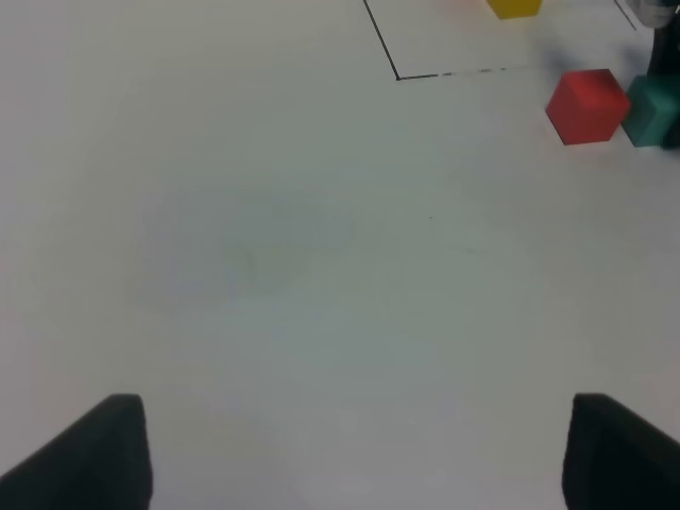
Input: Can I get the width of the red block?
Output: 6.0 centimetres
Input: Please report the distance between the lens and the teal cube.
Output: 45.9 centimetres
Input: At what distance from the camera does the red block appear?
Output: 45.5 centimetres
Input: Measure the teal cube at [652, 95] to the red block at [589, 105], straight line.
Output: 4.7 centimetres
